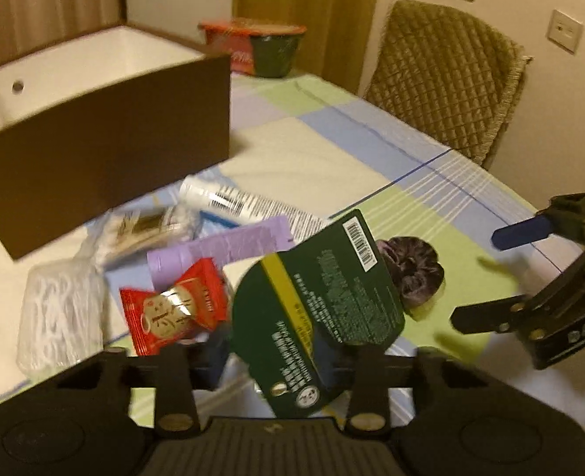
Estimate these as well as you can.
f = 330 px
Of the point at <319, 163> and the point at <116, 228>, which is a longer way from the camera?
=> the point at <319, 163>
The point at <341, 291> or the point at <520, 184>: which one is nearer the camera?
=> the point at <341, 291>
distance camera the point at <66, 141>
=> approx. 18.9cm
please estimate depth for the point at <431, 117>
=> approx. 77.1cm
